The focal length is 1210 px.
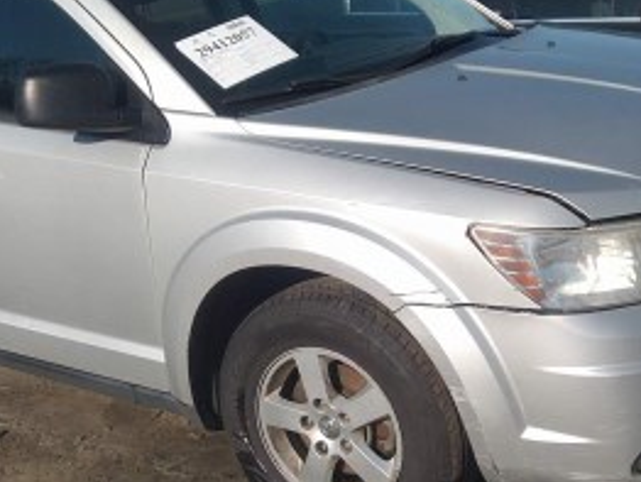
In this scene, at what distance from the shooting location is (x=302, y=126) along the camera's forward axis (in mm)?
3303

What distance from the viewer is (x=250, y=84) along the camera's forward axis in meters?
3.52

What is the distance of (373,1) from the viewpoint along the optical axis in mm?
4177

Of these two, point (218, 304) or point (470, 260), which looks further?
point (218, 304)

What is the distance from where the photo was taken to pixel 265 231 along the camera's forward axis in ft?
10.4

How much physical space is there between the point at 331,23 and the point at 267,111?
0.67 metres

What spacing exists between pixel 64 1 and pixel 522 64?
1409mm

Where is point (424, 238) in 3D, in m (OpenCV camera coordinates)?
(0.25, 0.00, 2.94)

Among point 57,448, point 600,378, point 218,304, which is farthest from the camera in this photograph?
point 57,448

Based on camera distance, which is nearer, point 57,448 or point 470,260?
point 470,260

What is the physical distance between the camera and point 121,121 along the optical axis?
3441 mm

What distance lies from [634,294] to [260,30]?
4.85ft

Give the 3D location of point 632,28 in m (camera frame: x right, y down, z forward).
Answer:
(1.44, -0.98, 5.70)

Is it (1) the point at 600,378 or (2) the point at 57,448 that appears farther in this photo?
(2) the point at 57,448

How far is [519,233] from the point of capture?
113 inches

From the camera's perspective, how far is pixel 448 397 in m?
3.01

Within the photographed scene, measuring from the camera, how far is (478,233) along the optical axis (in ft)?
9.47

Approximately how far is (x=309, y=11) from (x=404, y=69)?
0.44 meters

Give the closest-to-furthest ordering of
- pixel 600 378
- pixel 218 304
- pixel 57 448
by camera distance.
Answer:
pixel 600 378, pixel 218 304, pixel 57 448

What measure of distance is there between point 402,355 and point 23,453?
5.95ft

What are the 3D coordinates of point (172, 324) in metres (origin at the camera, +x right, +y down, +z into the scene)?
(-0.43, 0.24, 3.46)

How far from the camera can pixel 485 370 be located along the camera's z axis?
2.91 m

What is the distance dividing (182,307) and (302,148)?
590 mm
